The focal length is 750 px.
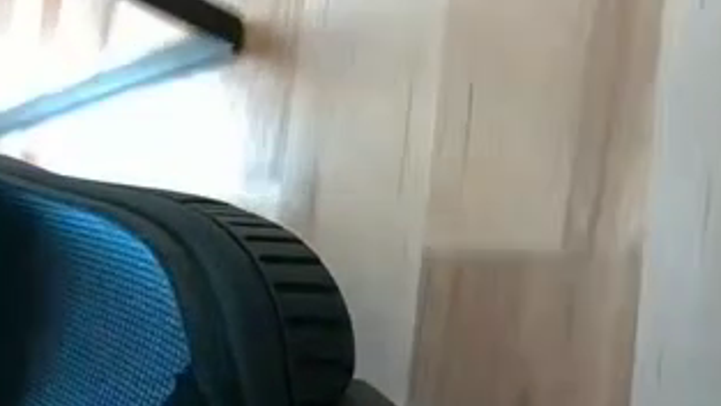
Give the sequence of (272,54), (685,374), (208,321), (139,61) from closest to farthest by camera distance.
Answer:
(208,321) < (685,374) < (272,54) < (139,61)

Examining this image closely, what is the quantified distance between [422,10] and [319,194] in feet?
0.16

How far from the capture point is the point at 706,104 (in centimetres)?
13.8

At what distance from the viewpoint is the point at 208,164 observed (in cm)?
21.5

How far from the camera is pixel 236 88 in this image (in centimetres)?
21.5

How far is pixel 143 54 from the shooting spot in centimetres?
24.8

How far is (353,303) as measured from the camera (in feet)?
0.57

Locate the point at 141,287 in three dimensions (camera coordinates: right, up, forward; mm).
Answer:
(-39, -15, 127)

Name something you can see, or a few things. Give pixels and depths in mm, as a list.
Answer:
- black slide (51, 349): 147 mm

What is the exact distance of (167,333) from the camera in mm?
123

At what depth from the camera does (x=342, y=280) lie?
6.93 inches

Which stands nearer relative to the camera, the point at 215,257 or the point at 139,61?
the point at 215,257

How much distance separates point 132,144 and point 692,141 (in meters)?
0.17

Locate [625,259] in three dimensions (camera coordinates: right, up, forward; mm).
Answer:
(45, -10, 140)

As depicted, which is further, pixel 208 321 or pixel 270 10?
pixel 270 10

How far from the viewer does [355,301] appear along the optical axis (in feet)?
0.57

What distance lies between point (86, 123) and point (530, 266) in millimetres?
178

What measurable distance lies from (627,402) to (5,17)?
12.06 inches
